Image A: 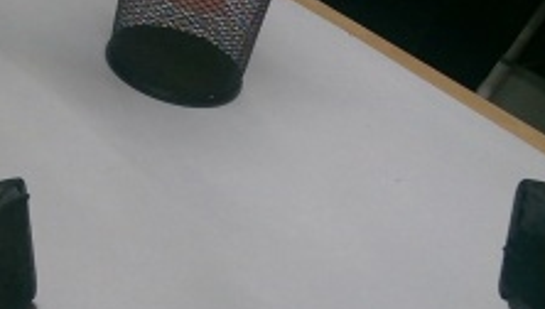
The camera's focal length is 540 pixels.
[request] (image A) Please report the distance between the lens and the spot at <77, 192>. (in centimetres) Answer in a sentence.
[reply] I'd say 21.1 centimetres.
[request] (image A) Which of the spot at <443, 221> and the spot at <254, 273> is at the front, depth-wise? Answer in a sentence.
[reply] The spot at <254, 273> is the nearer one.
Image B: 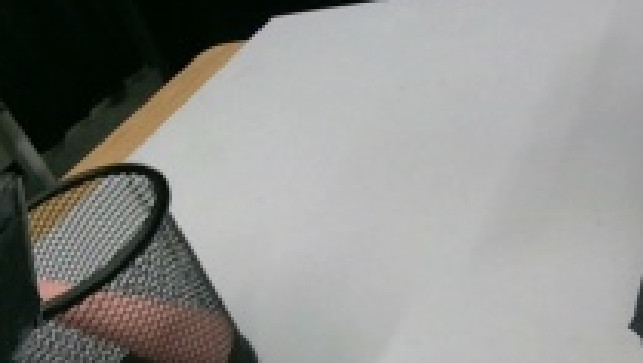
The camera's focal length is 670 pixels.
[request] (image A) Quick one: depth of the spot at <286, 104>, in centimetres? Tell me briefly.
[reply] Looks like 33.5 centimetres.
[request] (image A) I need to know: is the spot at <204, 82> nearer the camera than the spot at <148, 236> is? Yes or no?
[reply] no
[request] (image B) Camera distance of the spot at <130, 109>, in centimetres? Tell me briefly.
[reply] 243.8 centimetres or so.
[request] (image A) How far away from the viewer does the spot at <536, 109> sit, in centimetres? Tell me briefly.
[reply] Approximately 167.0 centimetres.
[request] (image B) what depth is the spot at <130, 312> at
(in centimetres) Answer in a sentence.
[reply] It's 22.2 centimetres away.
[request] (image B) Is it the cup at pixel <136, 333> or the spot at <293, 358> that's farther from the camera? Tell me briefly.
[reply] Looks like the spot at <293, 358>.
